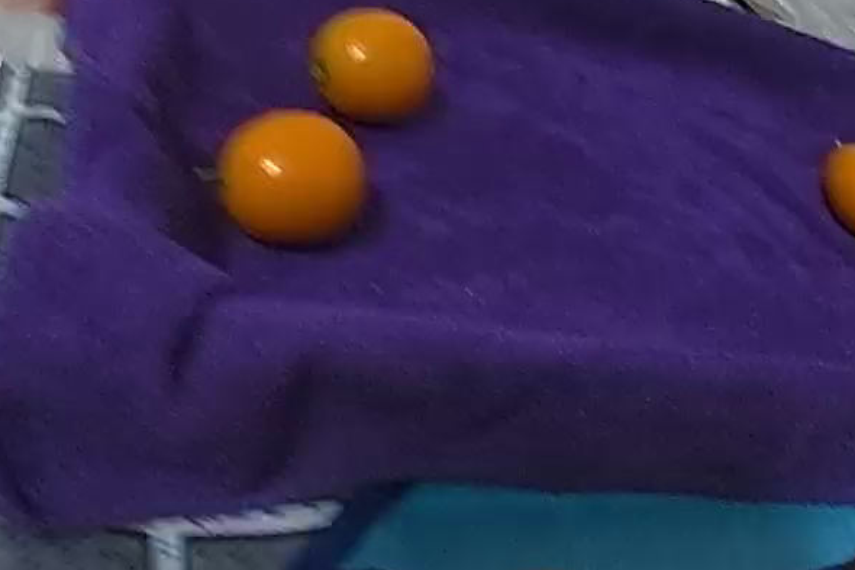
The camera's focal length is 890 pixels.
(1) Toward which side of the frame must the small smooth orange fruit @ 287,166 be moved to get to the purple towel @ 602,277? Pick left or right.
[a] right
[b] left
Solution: a
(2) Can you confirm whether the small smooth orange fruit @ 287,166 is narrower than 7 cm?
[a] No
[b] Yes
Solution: b
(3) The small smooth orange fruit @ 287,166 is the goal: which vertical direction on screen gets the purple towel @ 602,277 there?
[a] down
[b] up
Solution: b
